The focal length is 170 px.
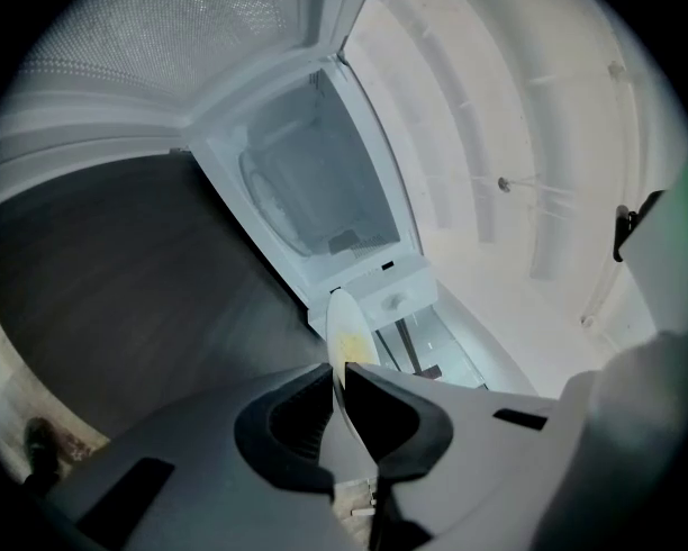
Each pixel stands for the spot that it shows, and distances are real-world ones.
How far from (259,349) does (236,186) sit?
229mm

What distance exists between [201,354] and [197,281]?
0.240 feet

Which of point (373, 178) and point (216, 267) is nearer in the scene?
point (216, 267)

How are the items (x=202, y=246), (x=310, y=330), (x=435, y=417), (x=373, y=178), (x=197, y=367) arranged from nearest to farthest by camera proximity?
(x=435, y=417) < (x=197, y=367) < (x=202, y=246) < (x=373, y=178) < (x=310, y=330)

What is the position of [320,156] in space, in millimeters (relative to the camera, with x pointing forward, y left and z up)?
(390, 58, 309)

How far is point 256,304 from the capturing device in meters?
0.218

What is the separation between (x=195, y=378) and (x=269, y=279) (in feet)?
0.633

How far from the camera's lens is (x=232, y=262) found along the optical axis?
203 millimetres

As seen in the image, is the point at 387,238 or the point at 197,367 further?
the point at 387,238

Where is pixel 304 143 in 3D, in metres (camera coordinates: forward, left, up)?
(0.367, 0.100, 0.339)

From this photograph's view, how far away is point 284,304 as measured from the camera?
28.7 cm

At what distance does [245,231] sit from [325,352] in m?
0.290

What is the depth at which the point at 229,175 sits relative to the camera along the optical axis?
0.652ft

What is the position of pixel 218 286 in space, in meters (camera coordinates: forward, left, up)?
(0.166, 0.142, -0.012)

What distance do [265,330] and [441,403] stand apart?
21.7cm

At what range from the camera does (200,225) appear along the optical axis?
0.169m

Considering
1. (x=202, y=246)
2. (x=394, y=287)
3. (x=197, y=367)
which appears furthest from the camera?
(x=394, y=287)

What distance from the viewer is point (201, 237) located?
6.49 inches

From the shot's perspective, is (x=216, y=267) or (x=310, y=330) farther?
(x=310, y=330)

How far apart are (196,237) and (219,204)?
9.2 cm

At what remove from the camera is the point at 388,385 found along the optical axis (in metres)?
0.073

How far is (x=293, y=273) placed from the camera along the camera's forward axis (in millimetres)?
290

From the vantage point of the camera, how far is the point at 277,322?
0.244 meters
